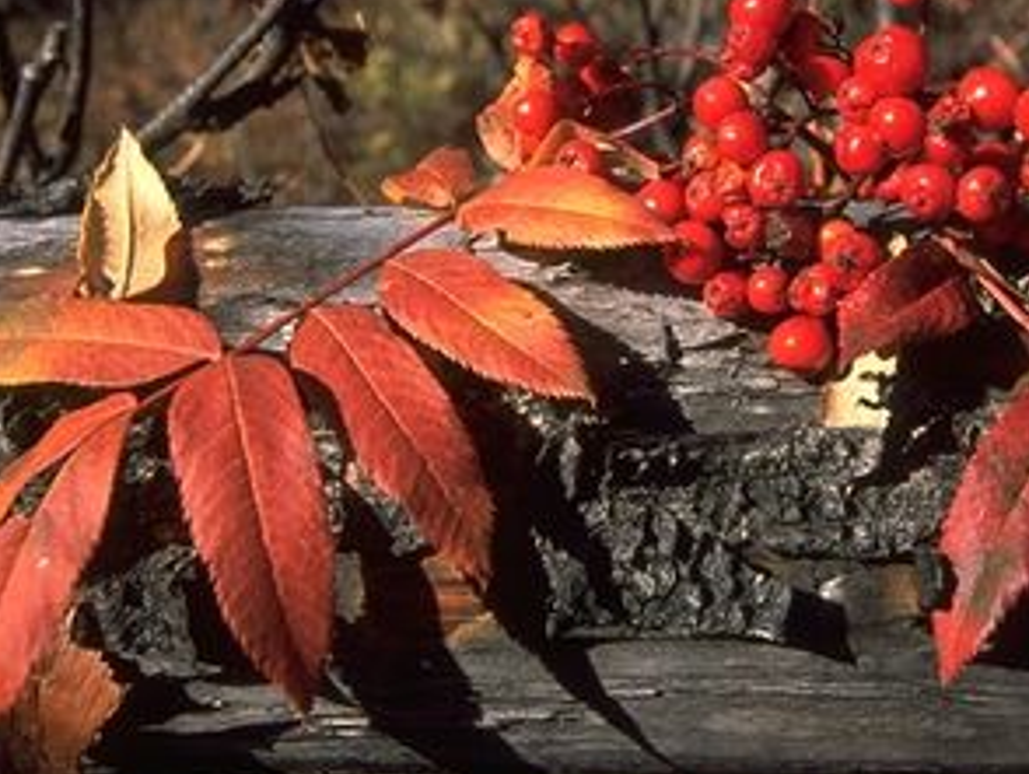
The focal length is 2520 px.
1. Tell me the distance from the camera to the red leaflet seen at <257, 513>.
43.8 cm.
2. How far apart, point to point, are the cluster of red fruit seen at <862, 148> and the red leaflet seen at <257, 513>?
13.0 cm.
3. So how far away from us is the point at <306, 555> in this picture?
43.5 cm.
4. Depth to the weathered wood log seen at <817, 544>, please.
47.2 cm.
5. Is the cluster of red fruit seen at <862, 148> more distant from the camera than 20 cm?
Yep.
